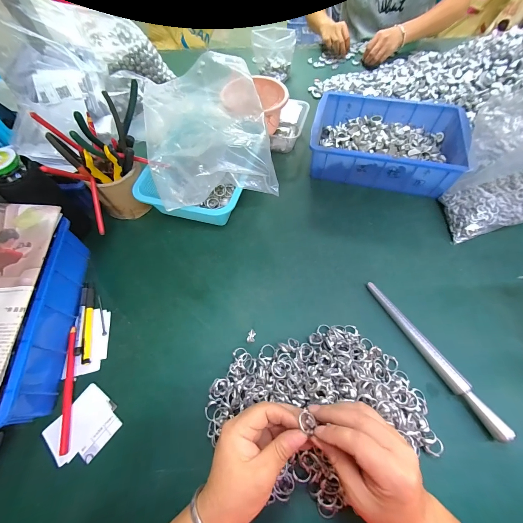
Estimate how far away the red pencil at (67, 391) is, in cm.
35.3
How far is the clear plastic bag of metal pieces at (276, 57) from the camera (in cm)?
71.1
